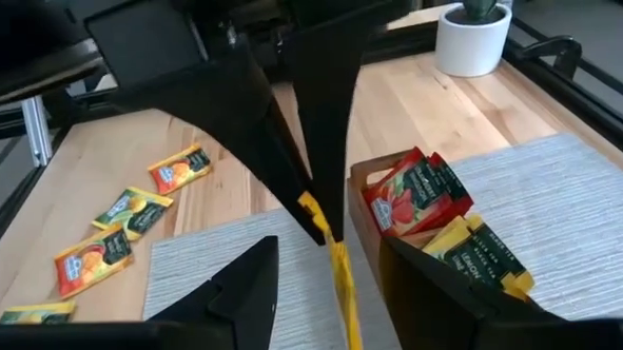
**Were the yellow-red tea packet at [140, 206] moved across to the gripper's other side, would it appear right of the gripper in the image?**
yes

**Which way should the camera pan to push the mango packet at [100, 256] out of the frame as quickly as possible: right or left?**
right

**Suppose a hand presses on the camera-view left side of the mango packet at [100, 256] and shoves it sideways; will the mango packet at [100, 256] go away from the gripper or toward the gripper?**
toward the gripper

